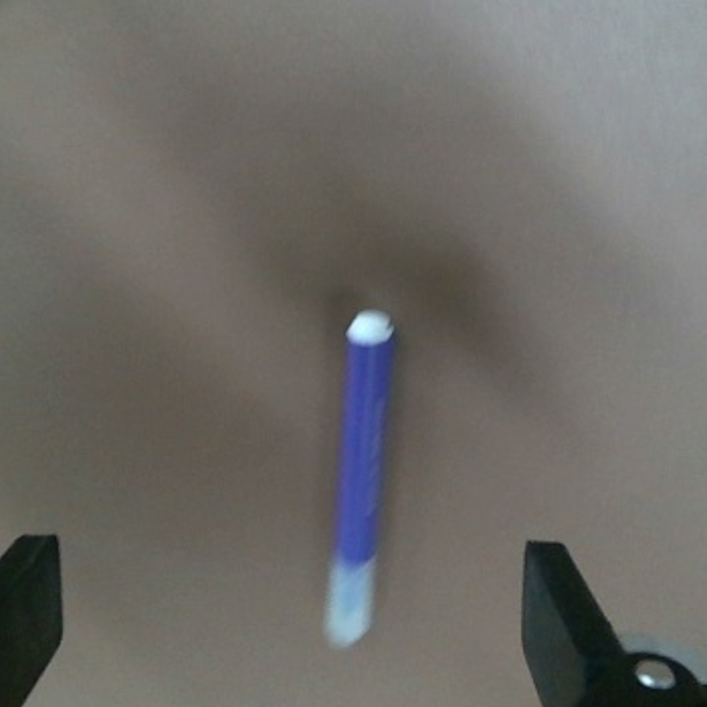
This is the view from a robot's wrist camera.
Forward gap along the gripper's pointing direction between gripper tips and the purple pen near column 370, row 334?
Around 10.9 cm.

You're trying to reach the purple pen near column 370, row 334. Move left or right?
Right.

